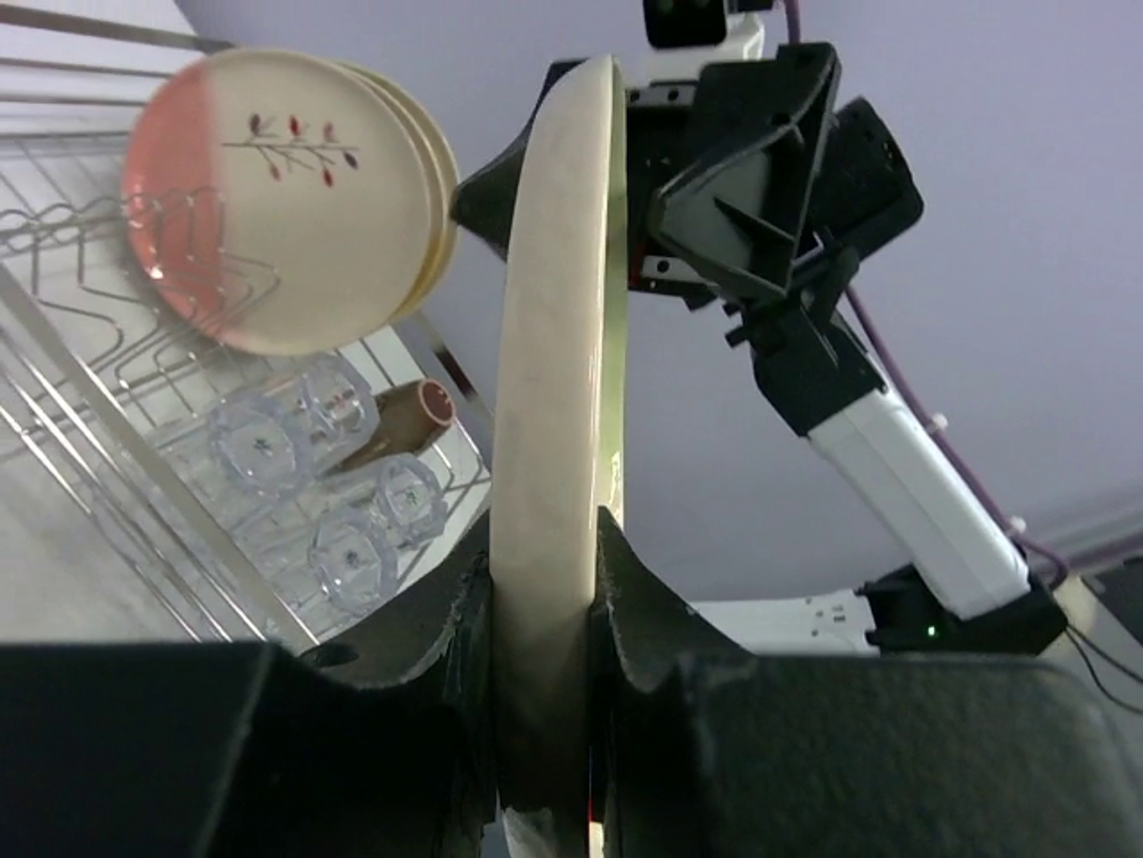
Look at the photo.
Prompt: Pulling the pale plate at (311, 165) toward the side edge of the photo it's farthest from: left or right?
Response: Right

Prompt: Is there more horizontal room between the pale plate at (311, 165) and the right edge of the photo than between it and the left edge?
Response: Yes

